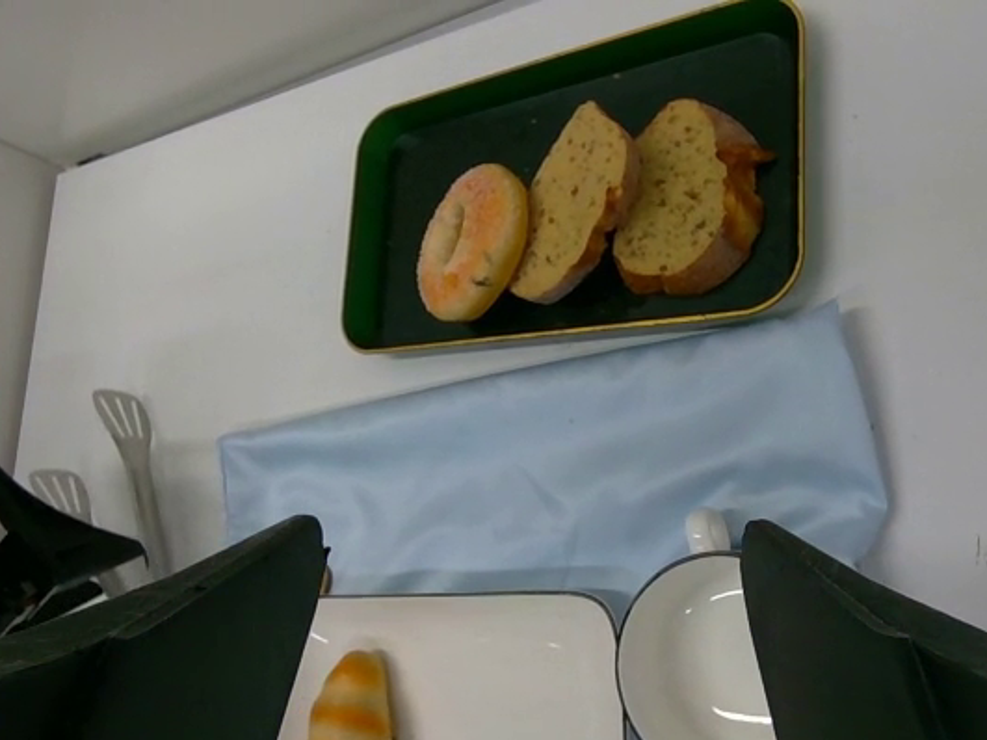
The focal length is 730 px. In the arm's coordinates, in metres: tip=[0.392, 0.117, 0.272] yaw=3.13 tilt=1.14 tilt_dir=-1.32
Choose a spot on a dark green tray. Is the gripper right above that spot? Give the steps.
Dark green tray: at (733, 56)
Spot straight below the gripper: (799, 565)
Gap right in the picture: about -0.016 m
Gap up in the picture: about 0.289 m
Picture right, in the arm's axes = (cos(yaw), sin(yaw)) = (cos(3.13), sin(3.13)) = (-1.000, 0.012)
Picture up, in the arm's axes = (-sin(yaw), cos(yaw)) = (-0.012, -1.000)
Move = gap right * picture right + gap up * picture up = -0.016 * (-1.000, 0.012) + 0.289 * (-0.012, -1.000) = (0.013, -0.289) m
New position = tip + move = (0.392, 0.117) + (0.013, -0.289) = (0.405, -0.172) m
Length of the move = sqrt(0.013^2 + (-0.289)^2) = 0.289 m
Lined up (within 0.02 m)? 0.289 >= 0.02, so no
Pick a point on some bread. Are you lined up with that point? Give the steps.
Bread: at (588, 175)
Spot straight below the gripper: (799, 565)
Gap right in the picture: about -0.085 m
Gap up in the picture: about 0.208 m
Picture right, in the arm's axes = (cos(yaw), sin(yaw)) = (cos(3.13), sin(3.13)) = (-1.000, 0.012)
Picture up, in the arm's axes = (-sin(yaw), cos(yaw)) = (-0.012, -1.000)
Move = gap right * picture right + gap up * picture up = -0.085 * (-1.000, 0.012) + 0.208 * (-0.012, -1.000) = (0.083, -0.209) m
New position = tip + move = (0.392, 0.117) + (0.083, -0.209) = (0.475, -0.092) m
Length of the move = sqrt(0.083^2 + (-0.209)^2) = 0.225 m
Lined up (within 0.02 m)? 0.225 >= 0.02, so no
